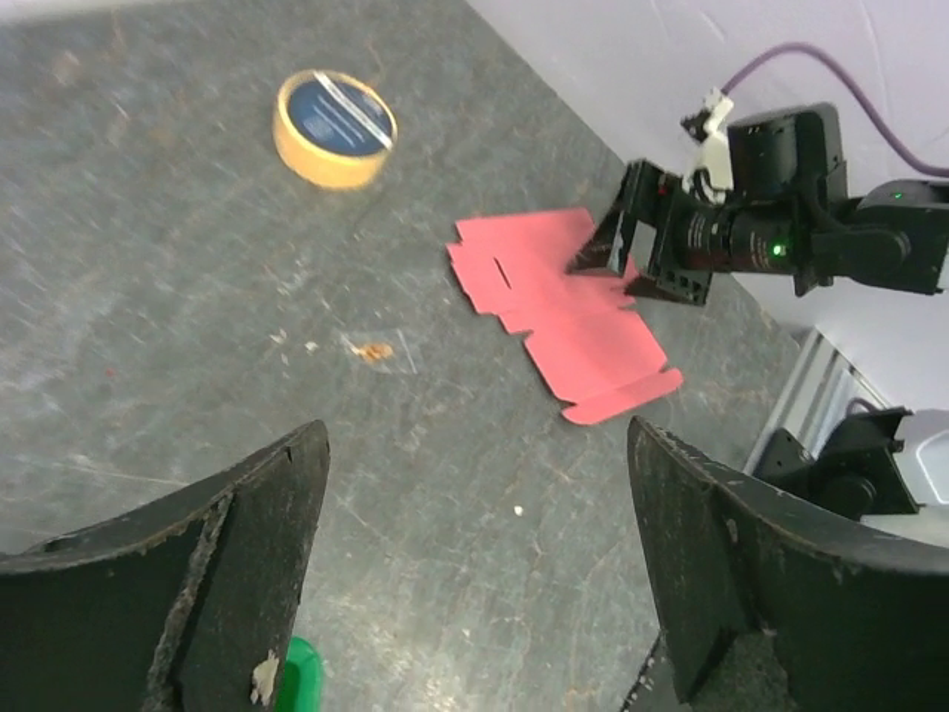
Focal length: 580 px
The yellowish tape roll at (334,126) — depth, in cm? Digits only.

49.7

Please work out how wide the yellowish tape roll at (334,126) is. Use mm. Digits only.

100

